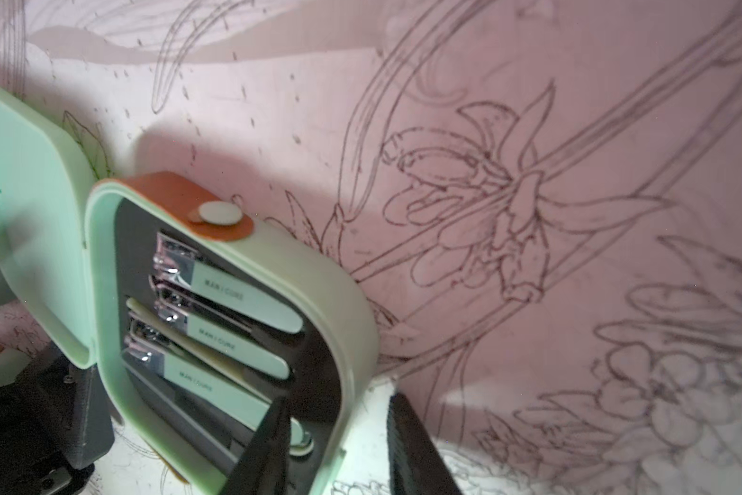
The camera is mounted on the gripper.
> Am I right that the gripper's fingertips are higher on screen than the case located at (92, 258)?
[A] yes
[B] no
B
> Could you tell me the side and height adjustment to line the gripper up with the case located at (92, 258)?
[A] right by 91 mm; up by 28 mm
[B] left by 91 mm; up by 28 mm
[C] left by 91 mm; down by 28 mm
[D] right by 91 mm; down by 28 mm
B
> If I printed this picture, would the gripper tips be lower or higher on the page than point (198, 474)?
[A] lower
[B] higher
B
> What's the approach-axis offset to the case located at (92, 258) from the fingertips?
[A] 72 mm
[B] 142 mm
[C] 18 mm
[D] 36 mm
D
